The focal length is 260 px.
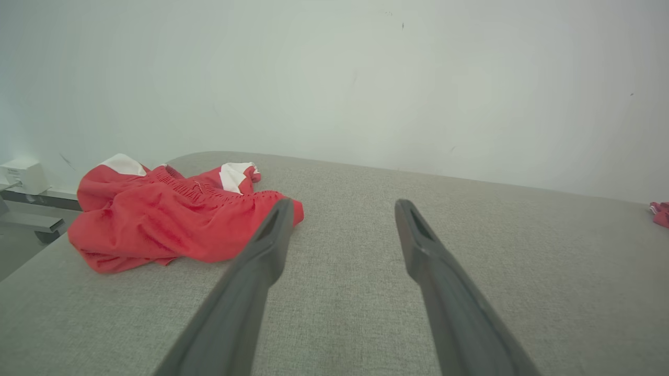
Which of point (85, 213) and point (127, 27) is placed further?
point (127, 27)

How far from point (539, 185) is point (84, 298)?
2.928ft

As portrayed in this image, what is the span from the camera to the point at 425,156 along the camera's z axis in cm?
63.5

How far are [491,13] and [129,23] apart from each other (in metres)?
0.755

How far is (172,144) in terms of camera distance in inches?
25.36

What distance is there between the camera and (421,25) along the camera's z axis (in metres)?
0.500

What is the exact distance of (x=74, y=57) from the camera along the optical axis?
547 mm

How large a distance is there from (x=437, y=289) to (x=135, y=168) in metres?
0.372

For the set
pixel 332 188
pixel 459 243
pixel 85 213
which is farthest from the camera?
pixel 332 188

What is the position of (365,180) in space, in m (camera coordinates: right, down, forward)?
(0.048, -0.029, 0.400)

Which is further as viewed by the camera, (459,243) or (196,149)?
(196,149)

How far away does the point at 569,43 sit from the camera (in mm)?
500

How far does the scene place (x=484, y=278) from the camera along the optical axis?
24.3 centimetres

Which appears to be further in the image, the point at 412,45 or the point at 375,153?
the point at 375,153

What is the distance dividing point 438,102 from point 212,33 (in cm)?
51.7

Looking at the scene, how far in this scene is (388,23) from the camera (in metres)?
0.502

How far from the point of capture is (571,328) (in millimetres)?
209

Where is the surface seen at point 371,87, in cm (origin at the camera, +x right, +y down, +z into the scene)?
(8.1, -25.0, 56.2)

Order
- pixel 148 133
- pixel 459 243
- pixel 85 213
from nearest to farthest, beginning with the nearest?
pixel 85 213 < pixel 459 243 < pixel 148 133

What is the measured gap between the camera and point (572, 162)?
624 millimetres

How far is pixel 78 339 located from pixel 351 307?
0.674 ft

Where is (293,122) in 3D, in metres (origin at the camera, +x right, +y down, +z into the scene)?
(-0.101, -0.184, 0.605)

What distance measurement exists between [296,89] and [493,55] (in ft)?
1.411
